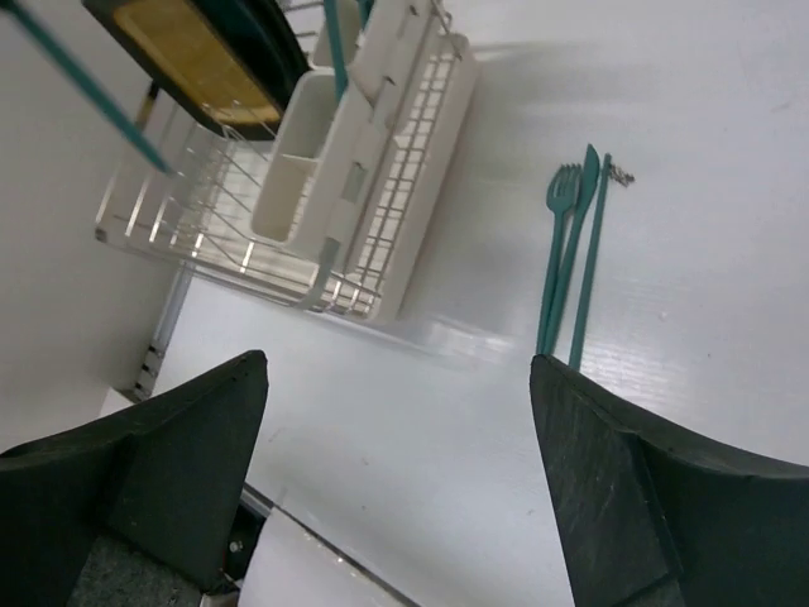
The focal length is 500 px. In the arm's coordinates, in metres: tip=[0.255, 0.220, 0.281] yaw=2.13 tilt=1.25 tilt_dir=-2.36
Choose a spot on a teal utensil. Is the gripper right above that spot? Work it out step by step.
Teal utensil: at (563, 189)
Going straight down, the gripper lands at: (615, 421)
Gap right in the image ≈ -0.018 m
Gap up in the image ≈ 0.190 m
Image right, in the arm's axes = (cos(yaw), sin(yaw)) = (cos(2.13), sin(2.13)) = (-0.531, 0.848)
Image up, in the arm's axes = (-sin(yaw), cos(yaw)) = (-0.848, -0.531)
Move = gap right × image right + gap up × image up = -0.018 × (-0.531, 0.848) + 0.190 × (-0.848, -0.531) = (-0.152, -0.116) m
Goal = tip + move = (0.255, 0.220) + (-0.152, -0.116) = (0.103, 0.104) m
Length of the move = √((-0.152)² + (-0.116)²) = 0.191 m
Lined up (within 0.02 m)? 0.191 ≥ 0.02, so no
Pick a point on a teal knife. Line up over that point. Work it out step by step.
Teal knife: at (590, 170)
Going straight down, the gripper lands at: (615, 421)
Gap right in the image ≈ 0.006 m, ignoring height (the point only appears left of the landing spot because of the viewpoint)
Gap up in the image ≈ 0.203 m
Image right, in the arm's axes = (cos(yaw), sin(yaw)) = (cos(2.13), sin(2.13)) = (-0.531, 0.848)
Image up, in the arm's axes = (-sin(yaw), cos(yaw)) = (-0.848, -0.531)
Move = gap right × image right + gap up × image up = 0.006 × (-0.531, 0.848) + 0.203 × (-0.848, -0.531) = (-0.175, -0.103) m
Goal = tip + move = (0.255, 0.220) + (-0.175, -0.103) = (0.080, 0.117) m
Length of the move = √((-0.175)² + (-0.103)²) = 0.203 m
Lined up before the move (within 0.02 m)? 0.203 ≥ 0.02, so no
